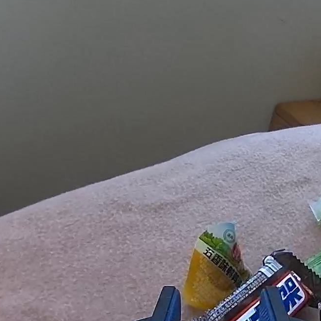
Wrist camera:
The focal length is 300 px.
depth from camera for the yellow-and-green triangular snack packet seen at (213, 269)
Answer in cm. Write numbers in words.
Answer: thirteen centimetres
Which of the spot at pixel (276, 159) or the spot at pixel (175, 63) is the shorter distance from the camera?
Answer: the spot at pixel (276, 159)
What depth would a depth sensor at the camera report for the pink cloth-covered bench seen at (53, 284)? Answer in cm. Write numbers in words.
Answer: fifteen centimetres
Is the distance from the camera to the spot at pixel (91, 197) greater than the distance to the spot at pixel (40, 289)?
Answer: yes
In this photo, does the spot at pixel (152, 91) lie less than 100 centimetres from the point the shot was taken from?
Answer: yes
